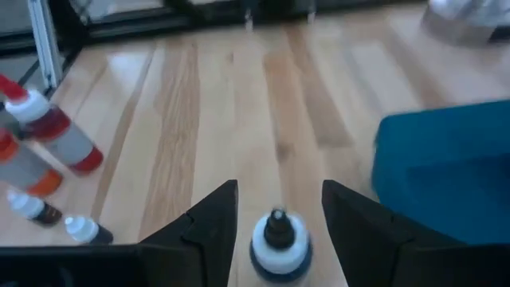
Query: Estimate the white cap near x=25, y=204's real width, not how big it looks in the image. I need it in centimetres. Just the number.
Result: 1.7
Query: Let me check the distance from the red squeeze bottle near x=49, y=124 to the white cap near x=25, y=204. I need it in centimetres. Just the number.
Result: 7.1
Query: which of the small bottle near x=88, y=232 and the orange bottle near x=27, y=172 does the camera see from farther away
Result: orange bottle
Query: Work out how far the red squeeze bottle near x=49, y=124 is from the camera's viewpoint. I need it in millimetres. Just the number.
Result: 231
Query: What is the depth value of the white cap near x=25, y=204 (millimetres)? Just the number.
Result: 221
